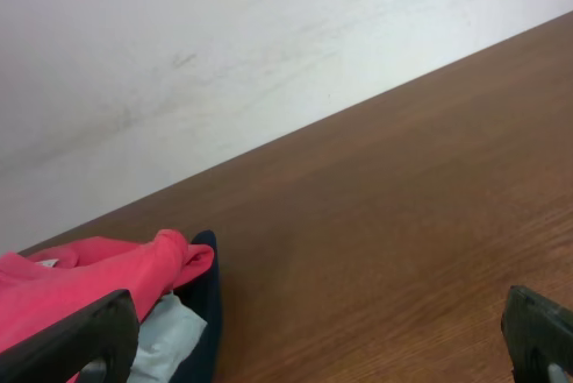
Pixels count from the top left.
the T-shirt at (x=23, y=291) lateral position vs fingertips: left by 21.2 cm
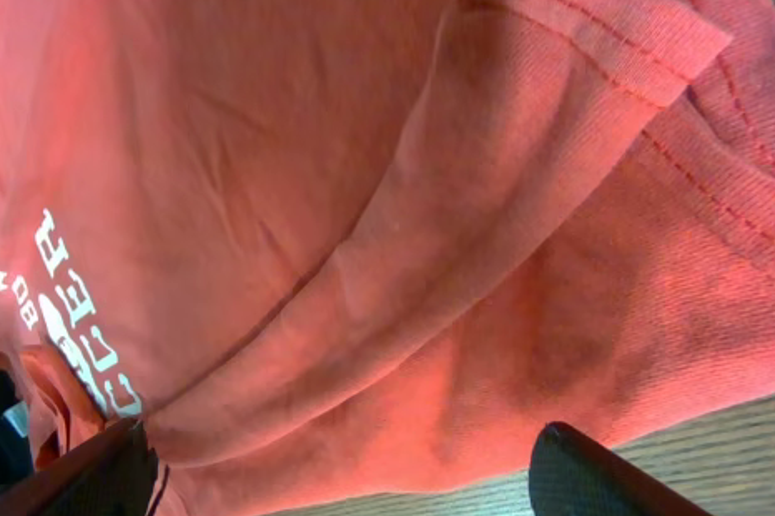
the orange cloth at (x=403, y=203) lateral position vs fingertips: right by 1.7 cm
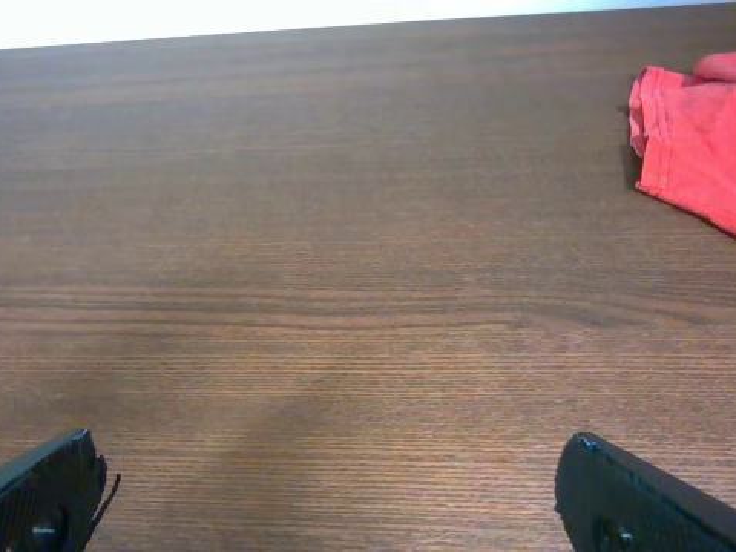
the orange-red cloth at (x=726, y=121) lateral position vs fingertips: right by 26.1 cm
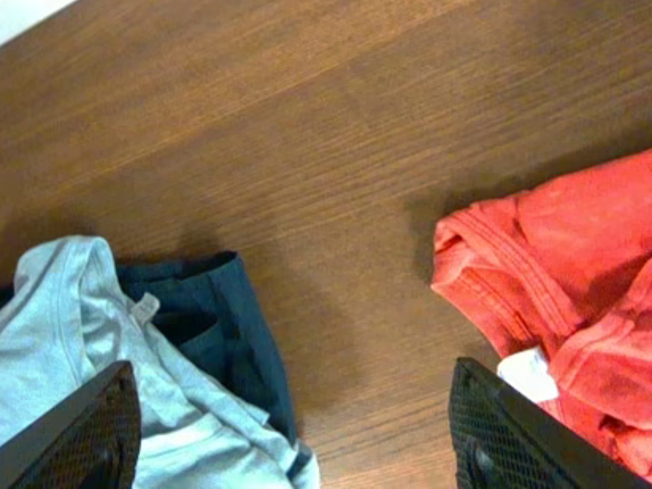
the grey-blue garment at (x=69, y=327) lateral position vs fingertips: left by 15.5 cm
